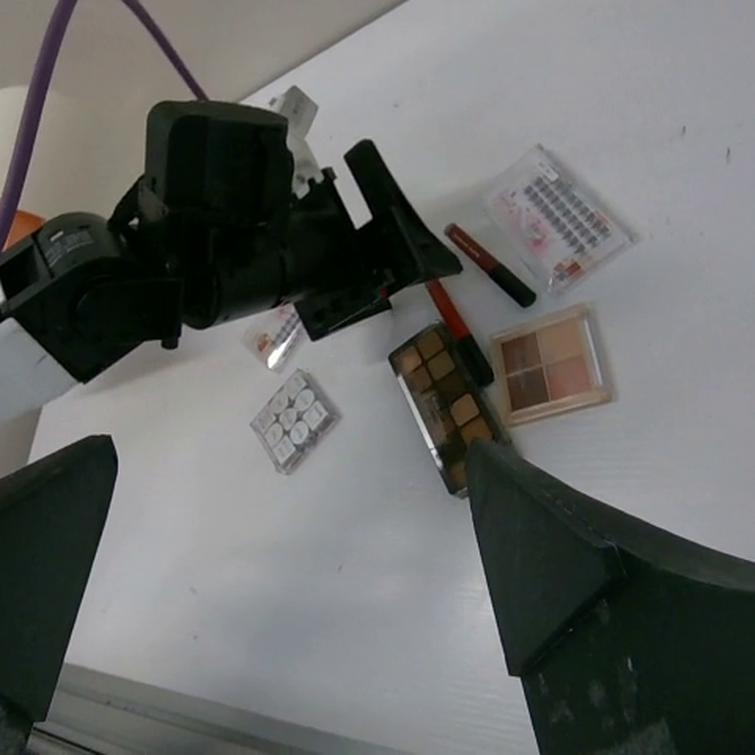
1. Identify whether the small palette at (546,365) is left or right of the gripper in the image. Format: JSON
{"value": "right"}
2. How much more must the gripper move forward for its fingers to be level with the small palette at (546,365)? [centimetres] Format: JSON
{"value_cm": 18.5}
